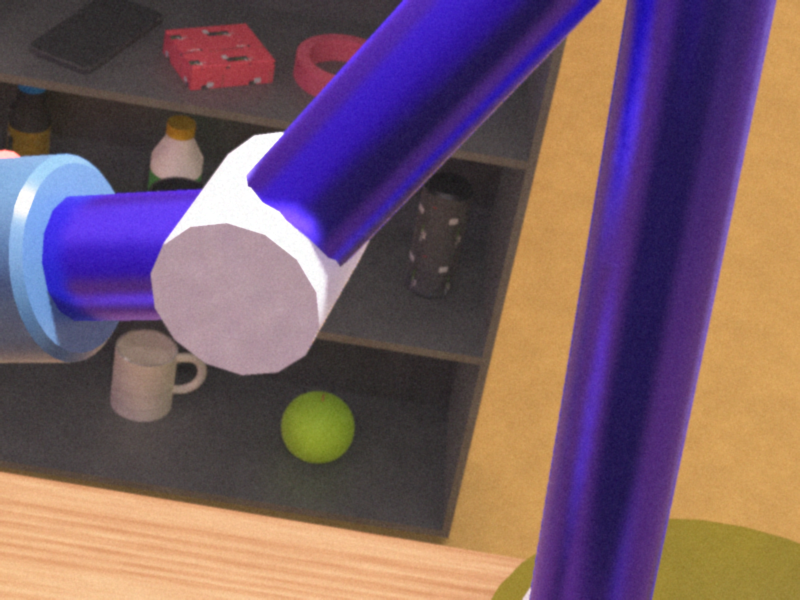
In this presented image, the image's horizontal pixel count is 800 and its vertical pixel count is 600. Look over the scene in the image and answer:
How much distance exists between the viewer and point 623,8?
3462 millimetres

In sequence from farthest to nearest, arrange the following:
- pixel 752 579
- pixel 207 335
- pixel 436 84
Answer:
pixel 752 579, pixel 207 335, pixel 436 84

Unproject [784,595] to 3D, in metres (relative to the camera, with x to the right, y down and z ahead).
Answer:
(0.196, 0.151, 1.060)

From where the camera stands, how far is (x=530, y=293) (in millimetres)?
2730

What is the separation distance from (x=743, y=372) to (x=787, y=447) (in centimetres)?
14.9

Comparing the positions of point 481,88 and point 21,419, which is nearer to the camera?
point 481,88

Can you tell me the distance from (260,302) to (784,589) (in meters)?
0.52

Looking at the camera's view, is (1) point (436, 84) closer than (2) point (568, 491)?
Yes

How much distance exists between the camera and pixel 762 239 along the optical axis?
2.94 metres

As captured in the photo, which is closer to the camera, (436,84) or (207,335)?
(436,84)

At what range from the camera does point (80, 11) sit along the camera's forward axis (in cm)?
211.0

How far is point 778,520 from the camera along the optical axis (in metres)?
2.43

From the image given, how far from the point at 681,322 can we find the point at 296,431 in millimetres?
1707

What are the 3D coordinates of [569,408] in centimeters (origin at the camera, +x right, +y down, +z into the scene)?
(5.4, 3.5, 66.5)

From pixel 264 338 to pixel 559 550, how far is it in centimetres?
13.2

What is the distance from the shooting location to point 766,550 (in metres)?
1.07

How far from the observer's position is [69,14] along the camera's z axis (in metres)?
2.12

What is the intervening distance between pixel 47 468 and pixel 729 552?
4.378 feet

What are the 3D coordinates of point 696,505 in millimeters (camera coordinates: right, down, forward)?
(347, 240, 2428)

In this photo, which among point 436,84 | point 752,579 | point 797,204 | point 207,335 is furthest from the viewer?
point 797,204

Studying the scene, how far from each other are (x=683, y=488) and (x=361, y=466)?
38.8 cm

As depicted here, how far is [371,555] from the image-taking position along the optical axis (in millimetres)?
1052

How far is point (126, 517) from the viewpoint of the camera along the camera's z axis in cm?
104.5
